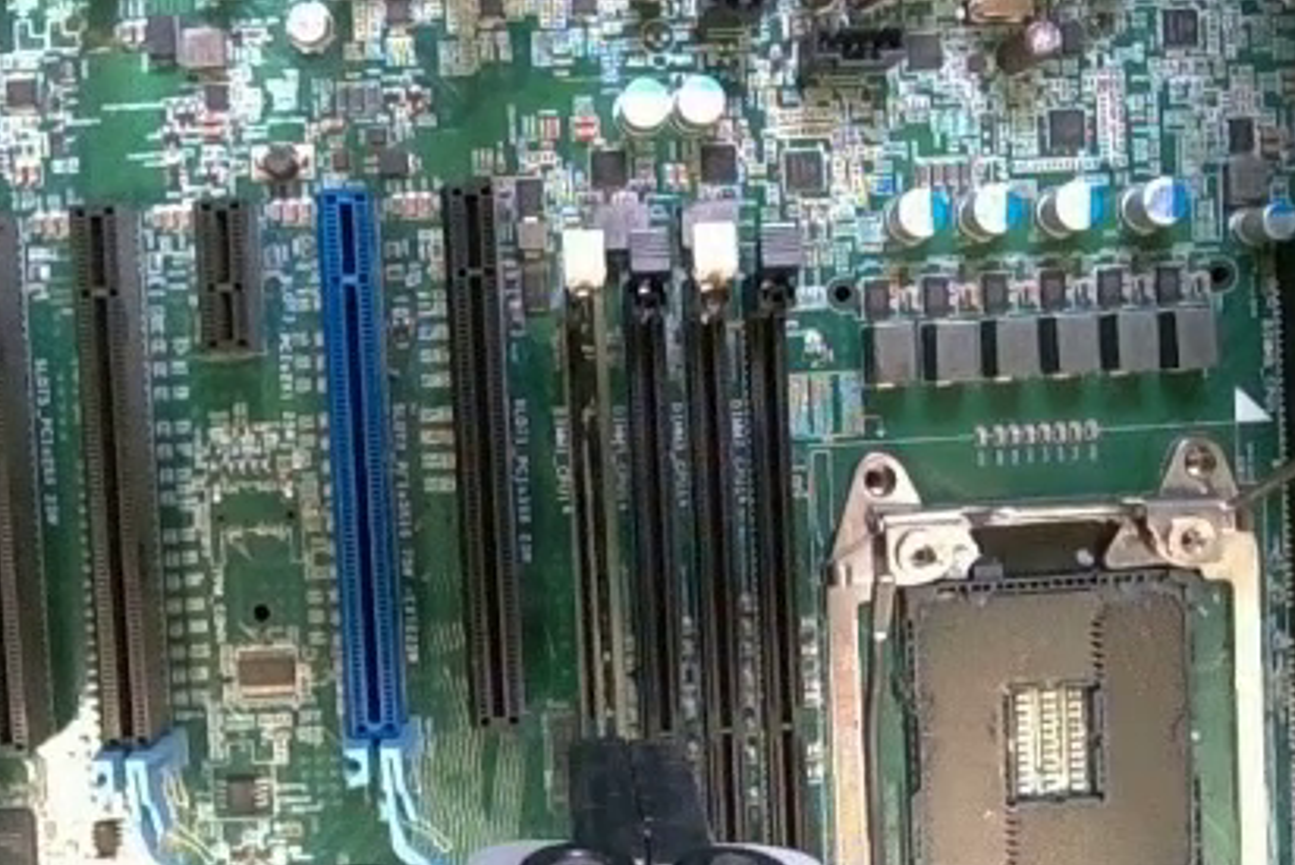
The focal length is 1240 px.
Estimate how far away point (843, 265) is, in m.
0.21
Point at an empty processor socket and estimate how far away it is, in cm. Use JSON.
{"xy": [1057, 718], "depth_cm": 21.5}
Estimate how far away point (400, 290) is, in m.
0.21
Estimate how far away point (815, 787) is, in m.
0.21
